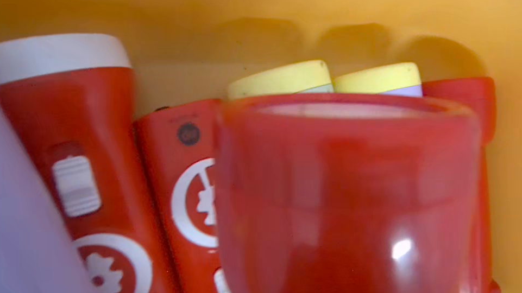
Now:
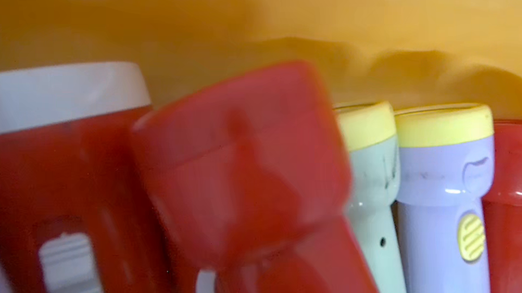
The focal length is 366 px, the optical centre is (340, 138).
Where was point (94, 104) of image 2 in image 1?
[87, 62]
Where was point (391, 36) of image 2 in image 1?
[328, 10]
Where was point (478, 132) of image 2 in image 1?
[403, 81]
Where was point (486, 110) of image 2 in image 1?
[411, 65]
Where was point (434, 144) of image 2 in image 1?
[366, 93]
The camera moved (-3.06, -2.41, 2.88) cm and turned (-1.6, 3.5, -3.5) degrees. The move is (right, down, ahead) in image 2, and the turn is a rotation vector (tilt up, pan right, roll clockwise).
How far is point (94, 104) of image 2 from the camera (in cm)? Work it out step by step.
In image 1: (87, 62)
Lens distortion: small
Without the rotation = (87, 62) rotated by (1.6, -3.5, 3.5) degrees = (56, 31)
Disparity in y = 31 - 104 = -73 px
Pixels from centre = 31 - 138 = -107 px
Depth = (focal length * move down - pixels from centre * move ahead) / disparity = (366 * (-2.41) - (-107) * 2.88) / (-73) = (-882.06 - (-308.16)) / (-73) = -573.9 / (-73) = 7.9 cm
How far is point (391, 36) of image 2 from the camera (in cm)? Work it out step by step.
In image 1: (328, 10)
Lens distortion: small, but non-square pixels can throw off triangulation
Depth by eye: about 13.4 cm
